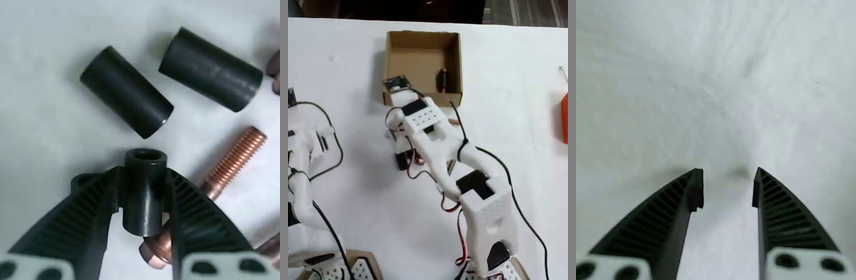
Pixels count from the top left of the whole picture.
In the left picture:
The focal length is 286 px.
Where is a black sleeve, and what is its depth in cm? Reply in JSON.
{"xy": [145, 165], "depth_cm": 10.9}
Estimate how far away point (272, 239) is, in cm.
12.6
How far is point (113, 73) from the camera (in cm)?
9.3
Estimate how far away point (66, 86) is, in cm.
11.1
